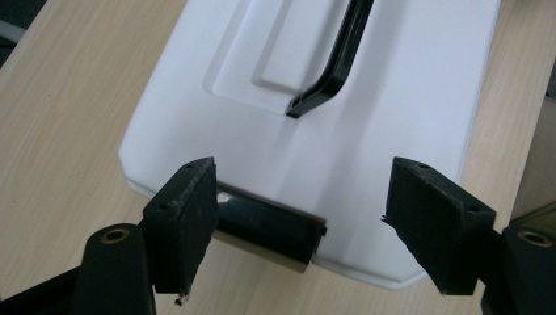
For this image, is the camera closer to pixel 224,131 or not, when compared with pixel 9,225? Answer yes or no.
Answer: Yes.
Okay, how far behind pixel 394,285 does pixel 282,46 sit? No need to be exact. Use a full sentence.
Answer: In this image, pixel 282,46 is behind pixel 394,285 by roughly 33 millimetres.
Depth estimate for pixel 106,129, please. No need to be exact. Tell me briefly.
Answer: Pixel 106,129 has a depth from the camera of 330 millimetres.
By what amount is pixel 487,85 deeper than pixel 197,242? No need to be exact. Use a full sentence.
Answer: Compared with pixel 197,242, pixel 487,85 is farther from the lens by 208 millimetres.
